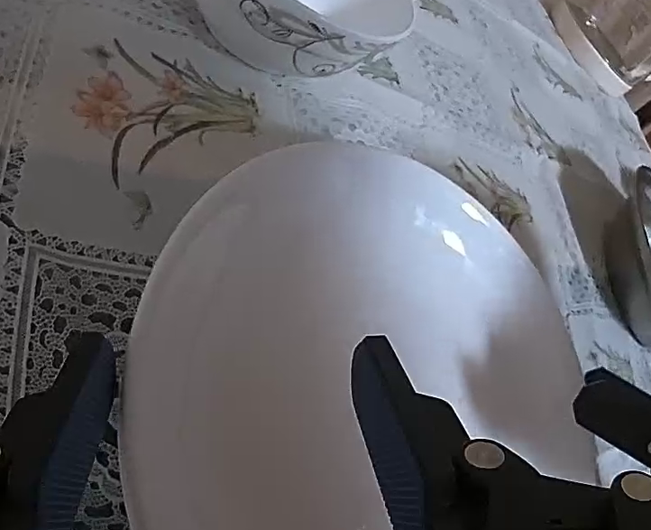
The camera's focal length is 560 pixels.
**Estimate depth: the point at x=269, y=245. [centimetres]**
Estimated at 17 centimetres.

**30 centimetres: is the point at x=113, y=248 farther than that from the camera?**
No.

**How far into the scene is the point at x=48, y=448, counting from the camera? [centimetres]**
The depth is 8 centimetres.

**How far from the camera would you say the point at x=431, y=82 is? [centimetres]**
I'd estimate 34 centimetres.

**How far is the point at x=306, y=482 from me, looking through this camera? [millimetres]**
163 millimetres, roughly.

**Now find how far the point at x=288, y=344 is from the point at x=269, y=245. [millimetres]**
About 31 millimetres apart.

